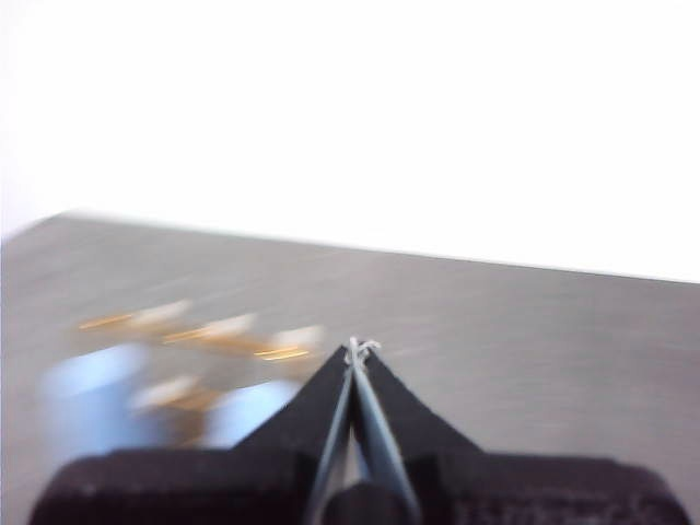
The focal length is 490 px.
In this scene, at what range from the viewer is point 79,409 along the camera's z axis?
42.2cm

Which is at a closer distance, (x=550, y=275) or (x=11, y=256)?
(x=550, y=275)

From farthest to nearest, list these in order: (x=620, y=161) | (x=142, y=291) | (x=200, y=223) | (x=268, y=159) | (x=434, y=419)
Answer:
(x=200, y=223), (x=268, y=159), (x=142, y=291), (x=620, y=161), (x=434, y=419)

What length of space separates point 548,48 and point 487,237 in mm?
302

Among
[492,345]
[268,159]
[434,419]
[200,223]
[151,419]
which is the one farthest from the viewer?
[200,223]

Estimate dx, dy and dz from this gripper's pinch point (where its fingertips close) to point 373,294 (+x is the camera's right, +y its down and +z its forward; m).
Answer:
(0.023, 0.027, 0.641)

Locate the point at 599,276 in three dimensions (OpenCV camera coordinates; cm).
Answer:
(38.8, 2.4, 79.7)

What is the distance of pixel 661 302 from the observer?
28.83 inches

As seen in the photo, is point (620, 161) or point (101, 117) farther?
point (101, 117)

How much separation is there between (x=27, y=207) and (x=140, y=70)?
45.1 cm

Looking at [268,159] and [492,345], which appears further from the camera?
[268,159]

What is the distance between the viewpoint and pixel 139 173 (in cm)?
95.8

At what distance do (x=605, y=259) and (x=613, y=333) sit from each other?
16.7 centimetres

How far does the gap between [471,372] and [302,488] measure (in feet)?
1.952

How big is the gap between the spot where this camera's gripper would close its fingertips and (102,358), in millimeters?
402

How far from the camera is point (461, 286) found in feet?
2.583

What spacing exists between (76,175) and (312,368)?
690mm

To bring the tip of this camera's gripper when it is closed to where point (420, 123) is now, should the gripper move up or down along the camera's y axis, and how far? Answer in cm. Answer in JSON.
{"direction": "up", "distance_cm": 24.3}

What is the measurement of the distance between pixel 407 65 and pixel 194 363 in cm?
52.5

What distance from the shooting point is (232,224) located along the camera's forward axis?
96.8 centimetres

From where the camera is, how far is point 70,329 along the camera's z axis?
2.374ft

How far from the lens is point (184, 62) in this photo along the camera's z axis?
0.822m

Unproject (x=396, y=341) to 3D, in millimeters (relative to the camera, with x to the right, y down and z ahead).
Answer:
(52, 112, 681)

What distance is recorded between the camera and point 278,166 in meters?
0.879

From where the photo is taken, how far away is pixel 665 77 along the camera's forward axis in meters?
0.660

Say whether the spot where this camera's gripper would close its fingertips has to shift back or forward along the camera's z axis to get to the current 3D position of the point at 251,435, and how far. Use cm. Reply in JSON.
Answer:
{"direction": "back", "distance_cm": 4.9}

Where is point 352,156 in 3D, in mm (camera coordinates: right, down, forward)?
(-10, -177, 835)
